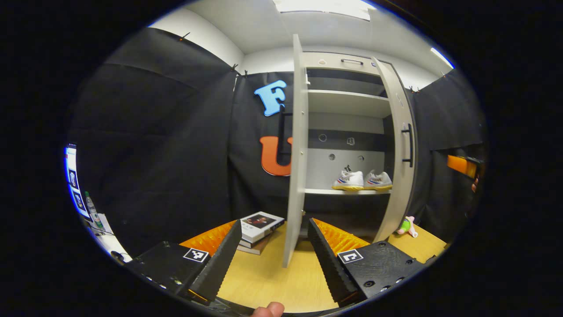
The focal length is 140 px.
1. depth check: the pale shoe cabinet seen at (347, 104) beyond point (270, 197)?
No.
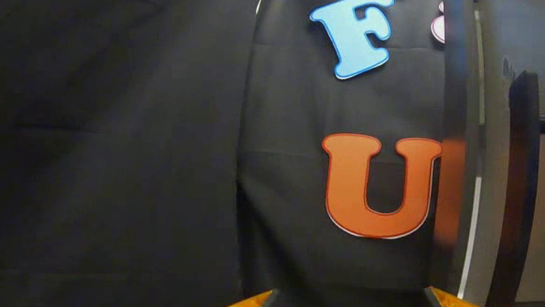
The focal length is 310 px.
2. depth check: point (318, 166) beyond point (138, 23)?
Yes.
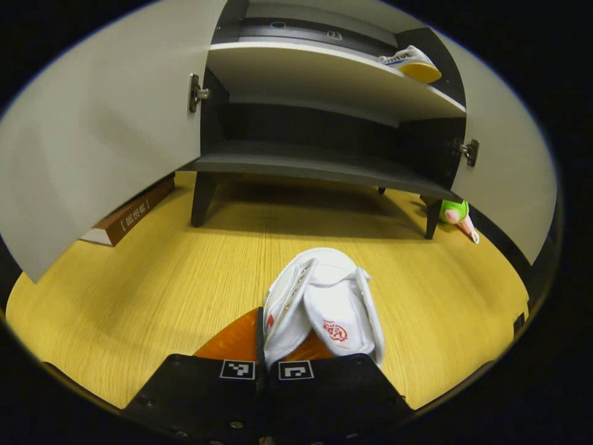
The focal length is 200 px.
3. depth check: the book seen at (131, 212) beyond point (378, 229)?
No.
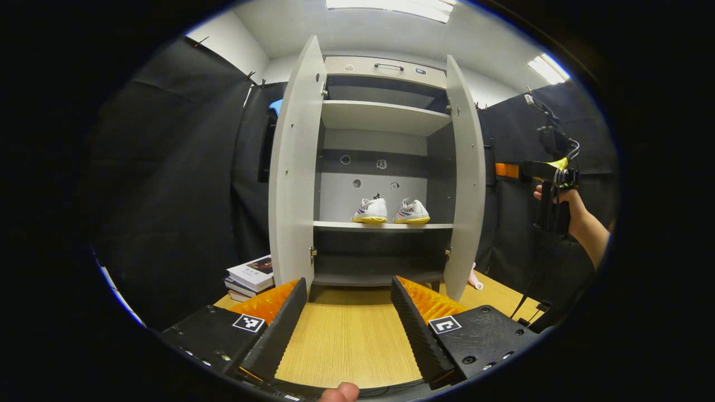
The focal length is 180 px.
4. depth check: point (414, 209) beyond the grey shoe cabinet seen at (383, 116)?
No.
